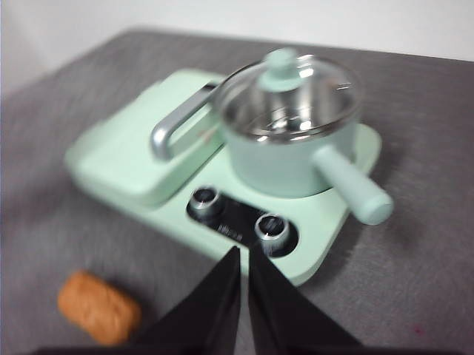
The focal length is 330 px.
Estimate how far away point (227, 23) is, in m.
0.858
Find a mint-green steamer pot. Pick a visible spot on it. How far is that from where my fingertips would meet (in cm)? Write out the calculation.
Where the fingertips would meet: at (245, 256), depth ≈ 12.3 cm
Mint-green steamer pot: at (286, 110), depth ≈ 36.0 cm
Forward = object depth - fingertip depth = 36.0 - 12.3 = 23.7 cm
Right of the fingertips ≈ 4.6 cm
Down from the fingertips ≈ -10.1 cm
Straight-line distance = √(forward² + right² + down²) = √(23.7² + 4.6² + (-10.1)²) = 26.2 cm
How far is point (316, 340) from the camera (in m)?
0.067
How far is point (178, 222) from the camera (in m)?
0.368
